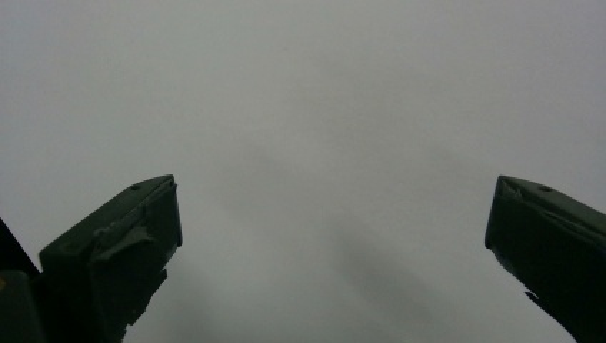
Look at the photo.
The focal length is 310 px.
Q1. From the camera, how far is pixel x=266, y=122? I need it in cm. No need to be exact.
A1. 19 cm

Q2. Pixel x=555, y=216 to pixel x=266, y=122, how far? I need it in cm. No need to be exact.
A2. 15 cm

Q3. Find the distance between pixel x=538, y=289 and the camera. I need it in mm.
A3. 71 mm

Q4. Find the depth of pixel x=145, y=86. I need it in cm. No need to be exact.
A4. 21 cm

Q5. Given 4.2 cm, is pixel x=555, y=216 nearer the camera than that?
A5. no

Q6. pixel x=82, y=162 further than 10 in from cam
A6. no

